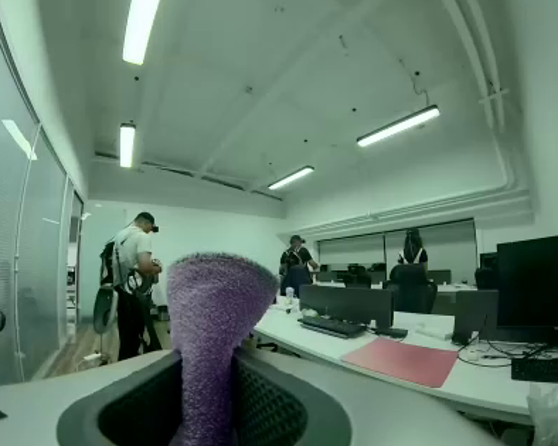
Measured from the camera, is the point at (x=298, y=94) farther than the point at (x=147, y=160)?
No

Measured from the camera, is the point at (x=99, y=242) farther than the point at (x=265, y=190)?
No

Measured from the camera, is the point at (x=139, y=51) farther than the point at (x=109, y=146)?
No

